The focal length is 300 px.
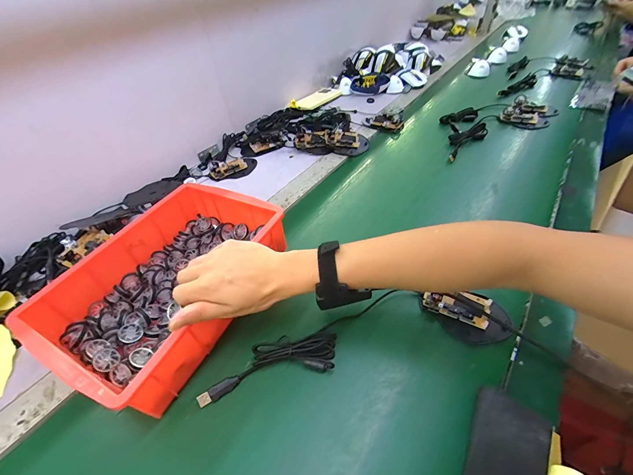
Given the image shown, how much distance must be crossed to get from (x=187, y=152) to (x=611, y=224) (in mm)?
998

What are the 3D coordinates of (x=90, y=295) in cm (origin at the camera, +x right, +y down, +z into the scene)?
(-30.8, 7.8, 40.5)

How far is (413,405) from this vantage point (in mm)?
325

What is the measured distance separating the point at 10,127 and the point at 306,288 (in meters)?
0.522

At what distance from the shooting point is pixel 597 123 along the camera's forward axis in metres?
0.678

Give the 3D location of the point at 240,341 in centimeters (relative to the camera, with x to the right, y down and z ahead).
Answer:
(-9.9, 13.4, 38.7)

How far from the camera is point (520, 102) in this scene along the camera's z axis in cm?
75.2

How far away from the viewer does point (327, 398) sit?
33.1 centimetres

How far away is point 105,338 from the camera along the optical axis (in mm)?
362

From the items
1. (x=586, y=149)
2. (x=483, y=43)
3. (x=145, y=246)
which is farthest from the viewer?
(x=483, y=43)

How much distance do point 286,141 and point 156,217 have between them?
14.97 inches

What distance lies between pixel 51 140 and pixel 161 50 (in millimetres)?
251

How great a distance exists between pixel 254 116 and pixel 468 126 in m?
0.551

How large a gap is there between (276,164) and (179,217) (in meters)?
0.267

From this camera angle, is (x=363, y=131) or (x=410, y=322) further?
(x=363, y=131)

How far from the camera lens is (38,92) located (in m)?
0.464

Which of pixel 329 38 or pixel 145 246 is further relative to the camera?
pixel 329 38

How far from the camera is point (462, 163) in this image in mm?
615

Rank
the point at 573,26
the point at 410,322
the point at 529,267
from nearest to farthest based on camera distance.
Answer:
the point at 529,267, the point at 410,322, the point at 573,26

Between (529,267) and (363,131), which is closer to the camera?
(529,267)

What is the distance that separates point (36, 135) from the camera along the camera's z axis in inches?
18.77

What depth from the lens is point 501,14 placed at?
1387 mm

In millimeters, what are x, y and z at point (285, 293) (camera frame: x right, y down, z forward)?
(-35, 63, 333)
